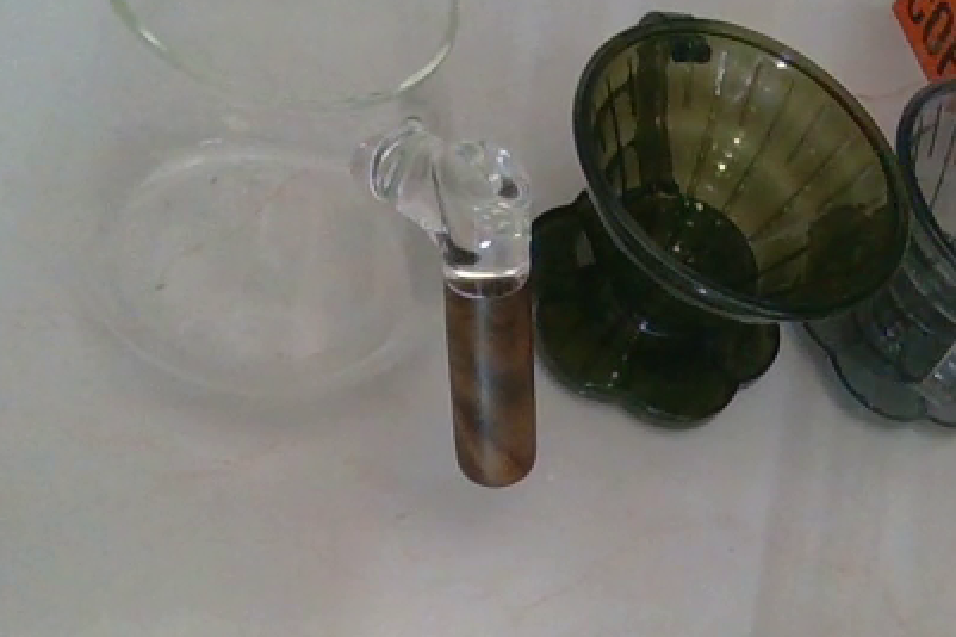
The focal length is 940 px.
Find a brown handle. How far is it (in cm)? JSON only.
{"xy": [492, 409], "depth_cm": 23.6}
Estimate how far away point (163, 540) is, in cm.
25.2
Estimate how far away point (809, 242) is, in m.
0.301
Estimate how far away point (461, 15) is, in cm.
36.9
